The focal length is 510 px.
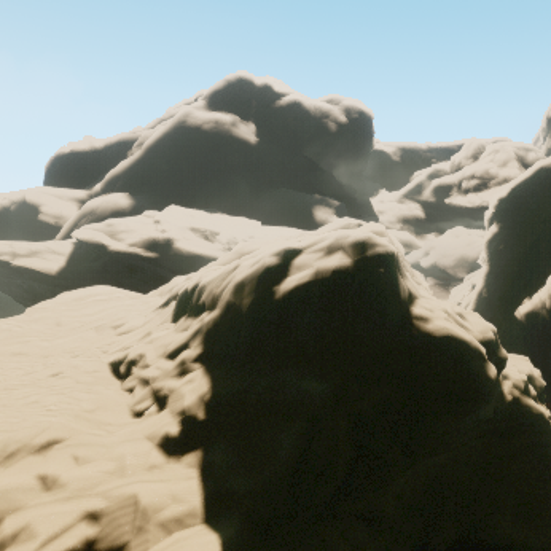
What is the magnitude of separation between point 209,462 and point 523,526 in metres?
11.4

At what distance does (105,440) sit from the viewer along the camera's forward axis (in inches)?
478

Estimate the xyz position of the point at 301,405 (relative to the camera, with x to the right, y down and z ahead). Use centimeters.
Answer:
(64, 283, 1121)

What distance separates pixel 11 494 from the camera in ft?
35.0

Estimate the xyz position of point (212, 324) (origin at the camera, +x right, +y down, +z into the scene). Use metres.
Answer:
(-1.56, 1.29, 14.12)

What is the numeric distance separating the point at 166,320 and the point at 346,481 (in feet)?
29.7

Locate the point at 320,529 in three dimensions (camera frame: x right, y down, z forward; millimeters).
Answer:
(1159, 6075, 12235)

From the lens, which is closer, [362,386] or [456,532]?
[362,386]

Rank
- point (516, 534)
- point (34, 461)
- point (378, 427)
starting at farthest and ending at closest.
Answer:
1. point (516, 534)
2. point (378, 427)
3. point (34, 461)

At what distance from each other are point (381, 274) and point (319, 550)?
650 cm

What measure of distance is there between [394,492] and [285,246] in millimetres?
7807

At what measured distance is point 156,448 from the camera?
11.7 metres

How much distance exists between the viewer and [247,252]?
22112mm

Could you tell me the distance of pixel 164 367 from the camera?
14354 mm

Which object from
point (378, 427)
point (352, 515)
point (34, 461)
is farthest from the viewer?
point (352, 515)

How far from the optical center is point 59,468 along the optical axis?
1119 cm

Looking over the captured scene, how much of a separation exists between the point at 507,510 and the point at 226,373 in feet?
35.2

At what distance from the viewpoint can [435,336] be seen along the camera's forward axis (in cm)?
1160

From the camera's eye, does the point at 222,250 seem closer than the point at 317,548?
No

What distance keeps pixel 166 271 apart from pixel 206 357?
126 ft

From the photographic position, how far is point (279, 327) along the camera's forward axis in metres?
12.4

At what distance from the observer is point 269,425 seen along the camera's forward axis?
37.4 ft

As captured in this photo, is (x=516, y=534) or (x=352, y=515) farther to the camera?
(x=516, y=534)
